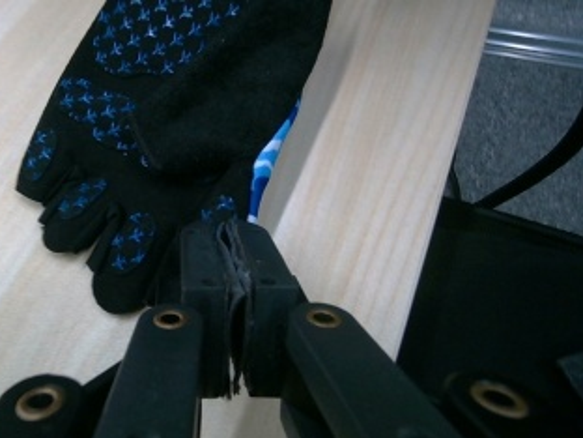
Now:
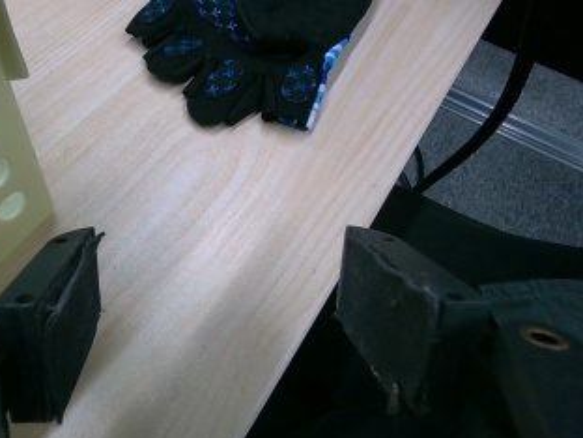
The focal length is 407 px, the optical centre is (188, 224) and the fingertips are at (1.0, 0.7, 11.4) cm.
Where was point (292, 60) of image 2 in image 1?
[216, 185]
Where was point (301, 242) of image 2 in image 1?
out of view
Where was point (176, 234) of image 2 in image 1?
out of view
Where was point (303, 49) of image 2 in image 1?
[224, 166]
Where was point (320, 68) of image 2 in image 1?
[247, 191]
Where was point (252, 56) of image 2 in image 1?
[169, 187]
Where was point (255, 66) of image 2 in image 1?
[170, 213]
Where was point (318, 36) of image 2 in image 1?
[241, 137]
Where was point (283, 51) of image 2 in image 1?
[203, 173]
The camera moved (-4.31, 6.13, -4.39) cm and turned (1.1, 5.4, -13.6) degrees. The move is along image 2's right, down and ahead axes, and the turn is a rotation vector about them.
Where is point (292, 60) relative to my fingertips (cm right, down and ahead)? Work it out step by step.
Same point in image 1: (216, 185)
Lens distortion: small
Corrected for the turn = (216, 185) rotated by (-1.1, -5.4, 13.6) degrees = (185, 196)
Parallax in y = 196 - 60 = 136 px
Pixels from centre = 196 - 224 = -28 px
Depth = (focal length × move down - pixels from centre × move ahead) / parallax = (407 × 6.13 - (-28) × (-4.39)) / 136 = (2494.91 - 122.92) / 136 = 2371.99 / 136 = 17.4 cm
Right of the camera = (x - centre x) × depth / focal length = (292 - 188) × 17.4 / 407 = 4.4 cm
Down from the camera = (y - centre y) × depth / focal length = (60 - 224) × 17.4 / 407 = -7.0 cm
Offset = (right, down, depth) - fingertips = (4.4, -7.0, 17.4) - (1.0, 0.7, 11.4) = (3.4, -7.7, 6.0) cm
Between the fingers? no
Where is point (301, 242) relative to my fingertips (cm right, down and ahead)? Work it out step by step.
Same point in image 1: out of view, so can't triangulate
Depth ≈ 13.8 cm
Right of the camera = (x - centre x) × depth / focal length = (301 - 188) × 13.8 / 407 = 3.8 cm
Down from the camera = (y - centre y) × depth / focal length = (242 - 224) × 13.8 / 407 = 0.6 cm
Offset = (right, down, depth) - fingertips = (3.8, 0.6, 13.8) - (1.0, 0.7, 11.4) = (2.8, -0.1, 2.4) cm
Between the fingers? no
